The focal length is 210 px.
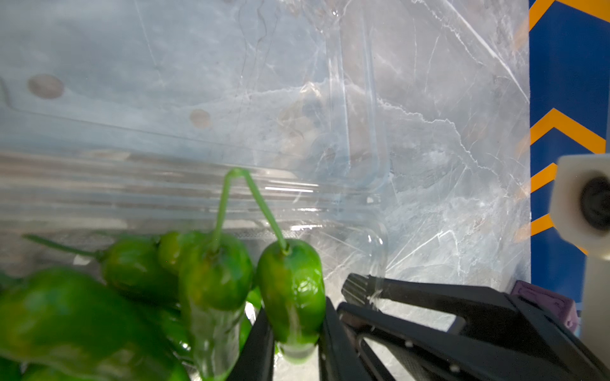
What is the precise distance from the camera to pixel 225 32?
0.114 meters

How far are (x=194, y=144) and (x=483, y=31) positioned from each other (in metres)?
0.300

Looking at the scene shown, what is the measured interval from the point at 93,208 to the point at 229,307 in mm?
76

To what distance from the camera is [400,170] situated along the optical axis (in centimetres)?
18.5

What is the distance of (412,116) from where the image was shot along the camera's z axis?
0.607ft

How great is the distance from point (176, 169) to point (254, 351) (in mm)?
87

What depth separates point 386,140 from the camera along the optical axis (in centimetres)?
17.4

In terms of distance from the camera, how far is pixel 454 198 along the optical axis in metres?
0.227

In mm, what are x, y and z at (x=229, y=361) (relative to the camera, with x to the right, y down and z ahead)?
(-30, 70, 92)

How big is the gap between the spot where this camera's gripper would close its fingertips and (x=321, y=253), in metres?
0.063

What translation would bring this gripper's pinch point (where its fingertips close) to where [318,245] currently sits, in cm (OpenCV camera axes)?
(1.4, -1.2, 5.8)

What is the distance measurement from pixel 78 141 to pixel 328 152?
0.425ft

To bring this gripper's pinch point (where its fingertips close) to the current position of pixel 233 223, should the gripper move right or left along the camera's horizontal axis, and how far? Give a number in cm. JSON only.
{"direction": "left", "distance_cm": 3.9}

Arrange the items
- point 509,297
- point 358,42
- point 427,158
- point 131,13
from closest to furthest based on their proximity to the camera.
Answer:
point 131,13 < point 509,297 < point 358,42 < point 427,158

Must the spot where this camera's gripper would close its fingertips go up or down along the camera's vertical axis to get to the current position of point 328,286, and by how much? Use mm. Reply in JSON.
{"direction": "down", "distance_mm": 19}

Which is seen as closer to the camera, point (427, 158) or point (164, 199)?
point (164, 199)

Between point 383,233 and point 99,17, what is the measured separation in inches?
8.32

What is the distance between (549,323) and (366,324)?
0.089 metres

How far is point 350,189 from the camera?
0.162 meters

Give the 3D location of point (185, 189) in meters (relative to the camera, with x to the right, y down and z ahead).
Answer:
(-0.060, 0.001, 0.112)

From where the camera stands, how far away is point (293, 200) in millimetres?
141

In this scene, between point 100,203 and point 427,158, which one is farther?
point 427,158

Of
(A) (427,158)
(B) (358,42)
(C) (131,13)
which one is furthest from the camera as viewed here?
(A) (427,158)

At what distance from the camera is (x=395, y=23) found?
6.56 inches

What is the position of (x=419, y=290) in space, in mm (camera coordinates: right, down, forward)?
(69, 55, 121)

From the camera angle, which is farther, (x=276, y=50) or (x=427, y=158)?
(x=427, y=158)

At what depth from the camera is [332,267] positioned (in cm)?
16.1
